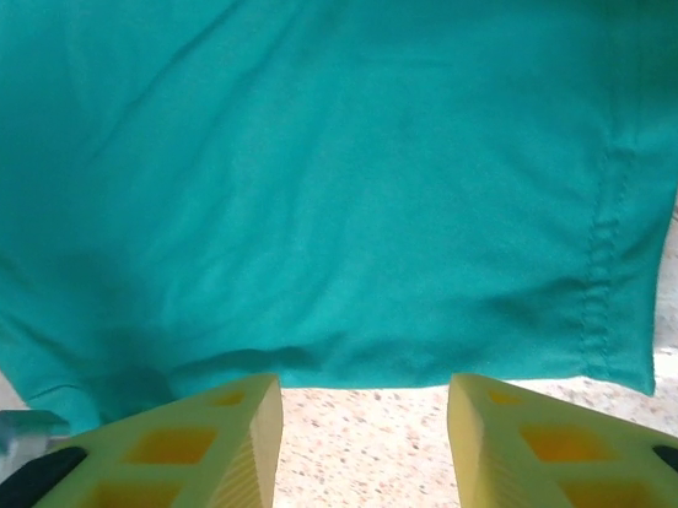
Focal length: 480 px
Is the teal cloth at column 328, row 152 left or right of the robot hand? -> Left
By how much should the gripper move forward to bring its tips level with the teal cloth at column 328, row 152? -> Approx. 11 centimetres
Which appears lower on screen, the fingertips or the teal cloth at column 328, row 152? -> The fingertips
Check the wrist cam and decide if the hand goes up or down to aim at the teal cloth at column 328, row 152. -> Up
